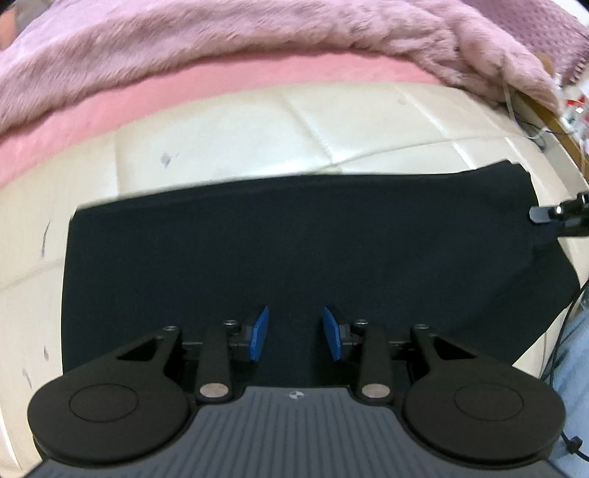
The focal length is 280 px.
Prompt: Find the depth of point (x=394, y=84). Measure in cm.
Response: About 37.9 centimetres.

Prompt: Can you see whether point (x=436, y=250) or point (x=173, y=46) is farther from the camera?
Response: Point (x=173, y=46).

Prompt: What's the depth of point (x=200, y=281) in this frame? Measure in cm.
Response: About 16.2 centimetres.

Prompt: which one closer to camera, point (x=516, y=126) or point (x=400, y=309)?
Response: Point (x=400, y=309).

Prompt: Tell me if point (x=262, y=264) is beyond 7.2 centimetres from the camera.
Response: Yes.

Prompt: Estimate the true distance between point (x=394, y=84) and point (x=200, y=281). Measure in cm.
Response: About 42.7 centimetres.

Prompt: I'm wondering how far point (x=173, y=46) is from point (x=262, y=264). Measure in cm.
Response: About 32.1 centimetres.

Prompt: Give the 3D distance separating point (x=516, y=126) and point (x=436, y=250). Measure in cm.
Response: About 54.6 centimetres.

